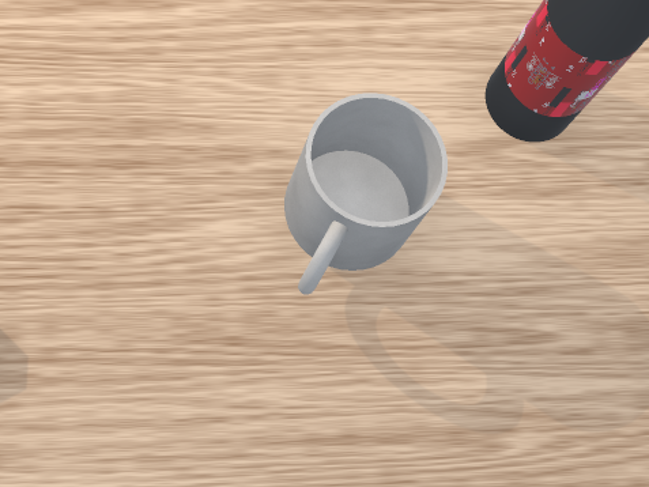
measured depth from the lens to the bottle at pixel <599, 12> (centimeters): 64.3
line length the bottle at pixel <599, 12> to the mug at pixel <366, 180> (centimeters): 18.1
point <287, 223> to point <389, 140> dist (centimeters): 8.1
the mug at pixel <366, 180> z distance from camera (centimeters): 74.8
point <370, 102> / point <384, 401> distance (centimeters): 17.8
